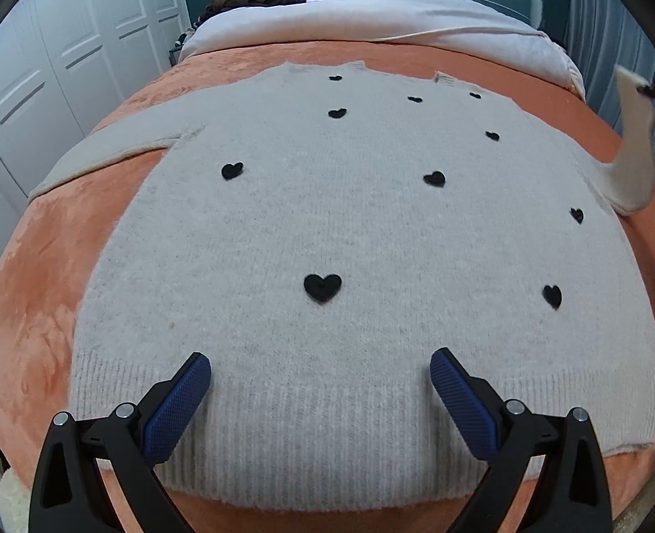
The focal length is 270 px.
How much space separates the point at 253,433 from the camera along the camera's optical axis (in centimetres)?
10.3

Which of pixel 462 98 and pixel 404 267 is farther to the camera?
pixel 462 98

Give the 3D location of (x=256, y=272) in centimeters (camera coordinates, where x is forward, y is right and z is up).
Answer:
(14.7, -3.9, -0.3)

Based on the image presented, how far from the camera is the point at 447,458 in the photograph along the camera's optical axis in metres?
0.09

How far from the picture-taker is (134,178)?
230mm

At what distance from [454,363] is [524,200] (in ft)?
0.60

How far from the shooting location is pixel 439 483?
0.09 metres

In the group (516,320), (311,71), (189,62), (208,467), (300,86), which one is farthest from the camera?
(189,62)

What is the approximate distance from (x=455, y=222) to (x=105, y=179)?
14.81 inches

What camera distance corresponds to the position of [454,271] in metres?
0.15

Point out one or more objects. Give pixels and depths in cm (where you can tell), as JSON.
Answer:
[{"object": "orange blanket", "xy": [34, 338]}, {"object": "small beige knit sweater", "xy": [341, 234], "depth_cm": 16.0}, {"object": "white duvet", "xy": [385, 30]}]

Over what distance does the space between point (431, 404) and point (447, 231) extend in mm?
107

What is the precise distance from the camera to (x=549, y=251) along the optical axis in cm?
15.5

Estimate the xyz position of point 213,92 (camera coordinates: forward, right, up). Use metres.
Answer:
(0.308, -0.162, 0.253)

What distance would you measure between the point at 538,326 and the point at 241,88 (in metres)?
0.41

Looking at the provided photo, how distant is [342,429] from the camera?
0.343ft

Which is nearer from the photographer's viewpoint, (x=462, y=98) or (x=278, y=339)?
(x=278, y=339)

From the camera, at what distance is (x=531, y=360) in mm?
115
